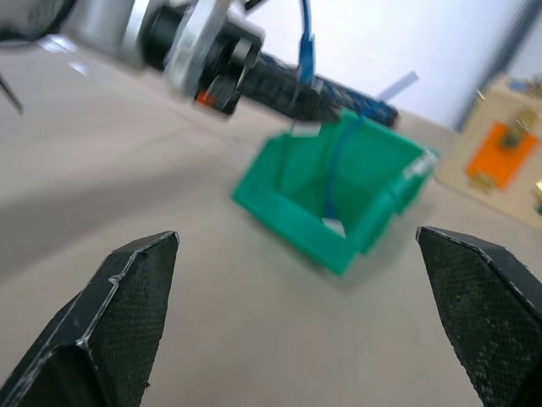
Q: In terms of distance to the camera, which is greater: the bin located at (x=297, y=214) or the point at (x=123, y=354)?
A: the bin located at (x=297, y=214)
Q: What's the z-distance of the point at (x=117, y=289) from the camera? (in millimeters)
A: 65 mm
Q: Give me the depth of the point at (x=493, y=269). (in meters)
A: 0.068 m
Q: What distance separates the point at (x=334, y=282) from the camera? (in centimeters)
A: 27.2 cm
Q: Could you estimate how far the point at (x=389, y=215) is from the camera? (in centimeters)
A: 25.8 cm
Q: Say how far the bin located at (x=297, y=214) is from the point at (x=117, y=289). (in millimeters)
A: 218 mm
